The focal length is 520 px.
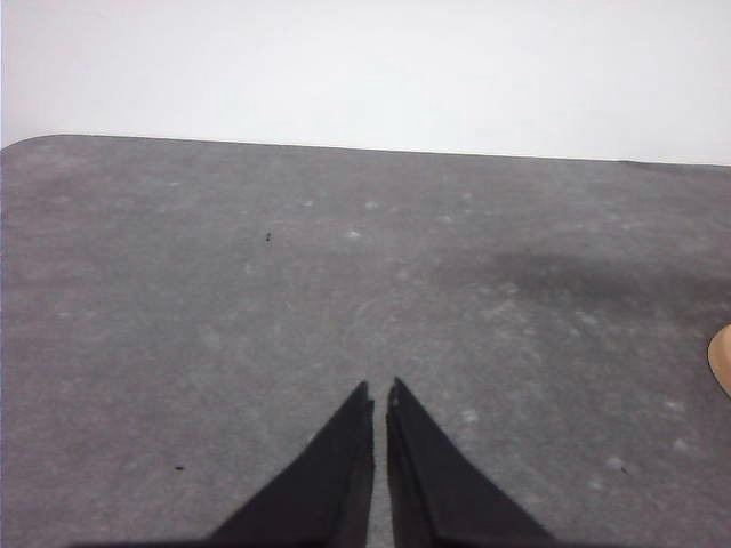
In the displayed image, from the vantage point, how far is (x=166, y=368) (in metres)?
0.31

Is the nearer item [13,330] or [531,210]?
[13,330]

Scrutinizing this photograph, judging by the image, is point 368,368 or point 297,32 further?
point 297,32

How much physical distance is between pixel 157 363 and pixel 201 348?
27mm

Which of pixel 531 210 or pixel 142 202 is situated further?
pixel 531 210

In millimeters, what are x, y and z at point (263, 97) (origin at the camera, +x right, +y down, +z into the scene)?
(-150, -225, 666)

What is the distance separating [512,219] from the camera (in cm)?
53.5

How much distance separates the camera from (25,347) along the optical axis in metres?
0.32

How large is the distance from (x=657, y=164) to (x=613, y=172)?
95 mm

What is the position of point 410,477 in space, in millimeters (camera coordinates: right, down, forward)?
(5, 33, 83)

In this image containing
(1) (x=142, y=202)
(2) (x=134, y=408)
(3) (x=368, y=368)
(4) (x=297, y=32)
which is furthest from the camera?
(4) (x=297, y=32)

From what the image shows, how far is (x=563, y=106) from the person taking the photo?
2.253ft

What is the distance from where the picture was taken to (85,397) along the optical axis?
0.29m

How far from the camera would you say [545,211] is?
55.9cm

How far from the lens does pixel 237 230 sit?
0.47m

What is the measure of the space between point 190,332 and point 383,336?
127mm

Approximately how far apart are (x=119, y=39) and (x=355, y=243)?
1.373 ft

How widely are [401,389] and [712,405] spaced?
0.28m

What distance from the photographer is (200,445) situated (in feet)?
0.86

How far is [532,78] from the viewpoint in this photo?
667mm

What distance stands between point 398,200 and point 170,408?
0.35 metres

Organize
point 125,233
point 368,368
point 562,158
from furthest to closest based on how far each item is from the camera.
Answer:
point 562,158 → point 125,233 → point 368,368

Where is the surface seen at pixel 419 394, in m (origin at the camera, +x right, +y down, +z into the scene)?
(0.023, 0.071, 0.304)
